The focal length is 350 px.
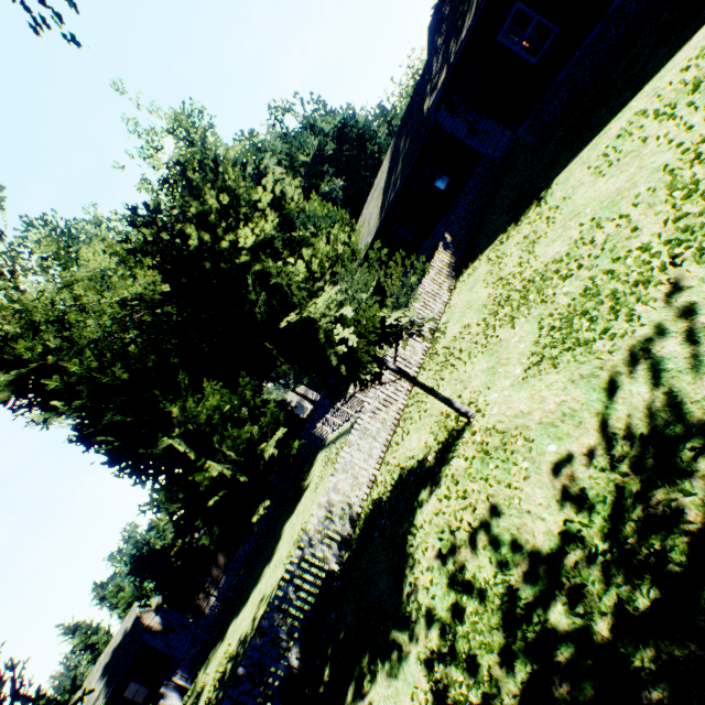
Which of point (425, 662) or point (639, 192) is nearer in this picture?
point (425, 662)

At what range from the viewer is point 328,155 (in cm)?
3750

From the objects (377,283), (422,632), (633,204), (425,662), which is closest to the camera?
(425,662)

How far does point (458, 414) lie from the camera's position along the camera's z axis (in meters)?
7.64

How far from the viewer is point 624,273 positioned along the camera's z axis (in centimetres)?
511

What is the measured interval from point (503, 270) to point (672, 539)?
8.20 metres

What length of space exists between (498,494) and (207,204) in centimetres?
700

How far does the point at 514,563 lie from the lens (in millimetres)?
4570

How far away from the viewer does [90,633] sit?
186 ft

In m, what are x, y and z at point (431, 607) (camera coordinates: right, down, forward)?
(1.22, 3.94, 5.45)

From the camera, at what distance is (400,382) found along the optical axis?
474 inches

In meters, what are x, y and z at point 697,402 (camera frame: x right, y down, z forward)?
(3.41, 0.49, 3.48)

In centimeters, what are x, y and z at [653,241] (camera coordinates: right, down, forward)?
(424, -156, 496)

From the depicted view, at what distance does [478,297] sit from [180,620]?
138 feet

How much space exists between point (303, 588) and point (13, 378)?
23.1 m

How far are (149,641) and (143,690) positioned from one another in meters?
11.4

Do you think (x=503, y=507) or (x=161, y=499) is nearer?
(x=503, y=507)

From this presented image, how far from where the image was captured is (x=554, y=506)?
175 inches

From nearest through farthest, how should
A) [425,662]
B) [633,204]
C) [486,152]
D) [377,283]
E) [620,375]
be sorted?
1. [620,375]
2. [425,662]
3. [633,204]
4. [486,152]
5. [377,283]

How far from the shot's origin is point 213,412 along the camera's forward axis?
22.4 m

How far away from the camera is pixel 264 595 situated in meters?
16.5

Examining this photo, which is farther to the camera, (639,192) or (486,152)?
(486,152)

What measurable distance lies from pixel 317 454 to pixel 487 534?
22.0 meters
